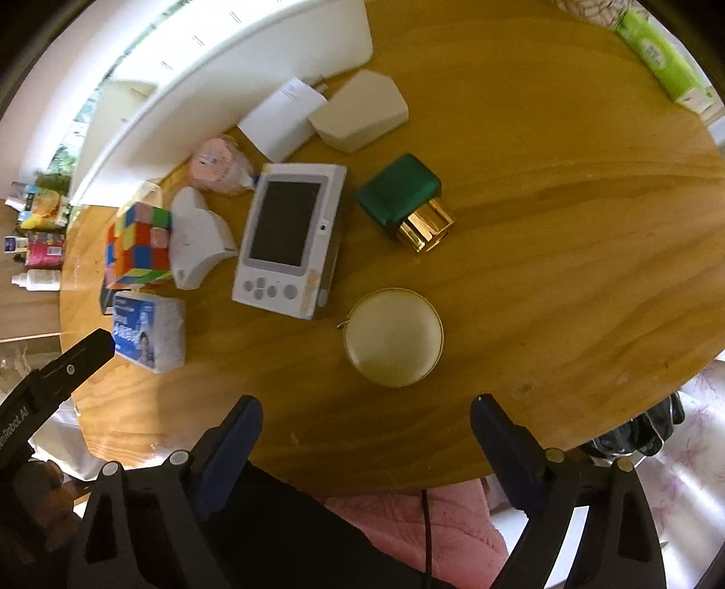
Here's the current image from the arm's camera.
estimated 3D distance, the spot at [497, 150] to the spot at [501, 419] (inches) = 6.1
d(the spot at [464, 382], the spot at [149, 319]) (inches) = 9.0
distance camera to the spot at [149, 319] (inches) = 6.7
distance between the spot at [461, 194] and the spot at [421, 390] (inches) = 4.6
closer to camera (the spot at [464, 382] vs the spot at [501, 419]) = spot at [501, 419]
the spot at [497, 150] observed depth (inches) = 5.4
